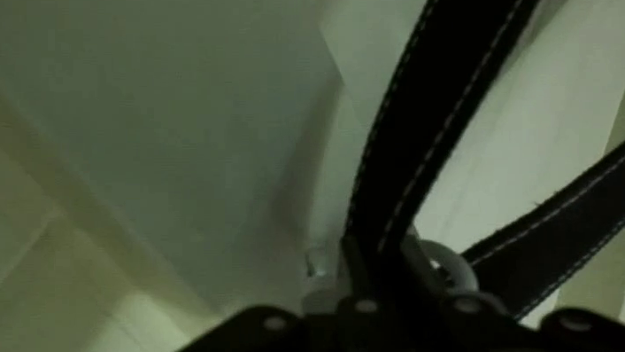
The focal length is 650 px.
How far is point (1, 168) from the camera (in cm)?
15.0
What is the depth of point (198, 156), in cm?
16.6
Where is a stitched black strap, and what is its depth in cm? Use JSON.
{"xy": [428, 89], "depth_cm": 15.3}
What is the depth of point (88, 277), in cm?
17.0
